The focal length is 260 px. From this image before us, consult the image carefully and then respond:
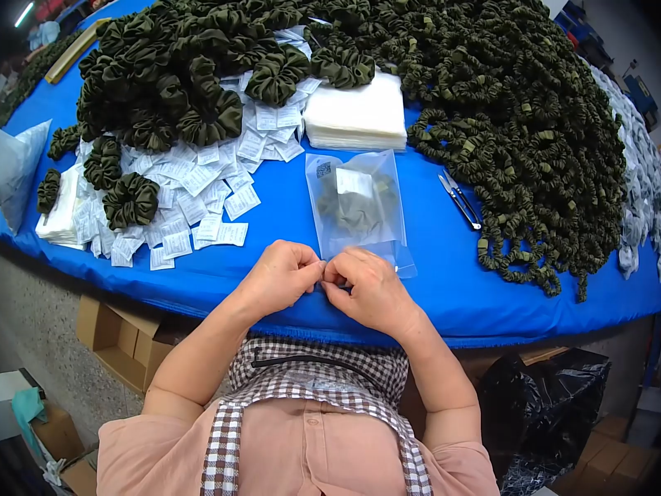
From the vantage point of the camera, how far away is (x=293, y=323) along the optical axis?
32.5 cm

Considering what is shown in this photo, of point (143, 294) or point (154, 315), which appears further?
point (154, 315)

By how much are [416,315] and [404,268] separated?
0.214 ft

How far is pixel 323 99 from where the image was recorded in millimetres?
334

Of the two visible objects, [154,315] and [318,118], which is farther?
[154,315]

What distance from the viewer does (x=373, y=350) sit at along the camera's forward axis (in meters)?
0.50

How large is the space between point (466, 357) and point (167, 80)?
924 millimetres

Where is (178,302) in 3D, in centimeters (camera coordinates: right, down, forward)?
(-23.1, 8.3, 33.2)

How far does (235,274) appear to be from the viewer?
0.32 meters

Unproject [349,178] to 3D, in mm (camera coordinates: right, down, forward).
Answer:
(22, -83, 300)

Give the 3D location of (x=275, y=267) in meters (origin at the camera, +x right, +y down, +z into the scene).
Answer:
(-0.054, 0.019, 0.250)

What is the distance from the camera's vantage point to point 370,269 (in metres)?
0.26

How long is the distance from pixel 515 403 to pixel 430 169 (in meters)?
0.48

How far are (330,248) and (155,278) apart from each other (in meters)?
0.27

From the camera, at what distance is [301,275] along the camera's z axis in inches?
10.37

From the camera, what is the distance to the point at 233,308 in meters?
0.24

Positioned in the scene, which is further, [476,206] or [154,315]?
[154,315]

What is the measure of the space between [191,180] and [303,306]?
8.85 inches

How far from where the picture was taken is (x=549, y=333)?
0.33 m

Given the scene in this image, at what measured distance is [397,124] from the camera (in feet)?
1.08

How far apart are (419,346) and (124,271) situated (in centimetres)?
44.5
